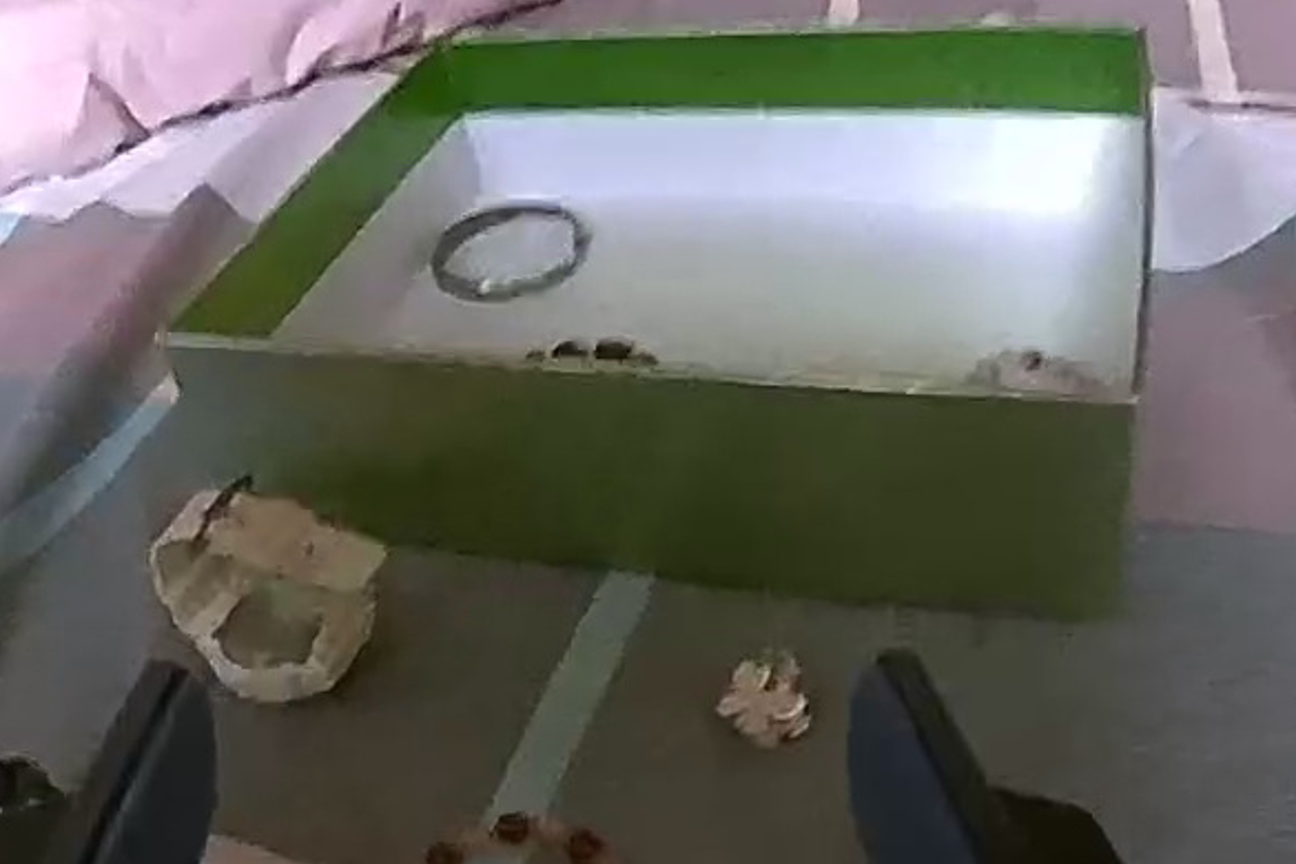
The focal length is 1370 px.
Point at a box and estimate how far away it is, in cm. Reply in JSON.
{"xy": [825, 231], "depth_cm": 48.8}
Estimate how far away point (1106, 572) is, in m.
0.309
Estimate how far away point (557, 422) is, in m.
0.347
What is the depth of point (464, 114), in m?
0.543
